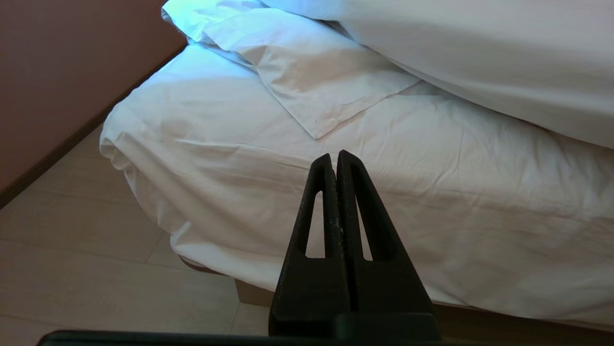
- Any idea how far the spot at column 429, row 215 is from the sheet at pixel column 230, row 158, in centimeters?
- roughly 29.5 cm
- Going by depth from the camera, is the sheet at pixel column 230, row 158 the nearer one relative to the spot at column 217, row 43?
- yes
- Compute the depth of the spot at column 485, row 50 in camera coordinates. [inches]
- roughly 15.6 in
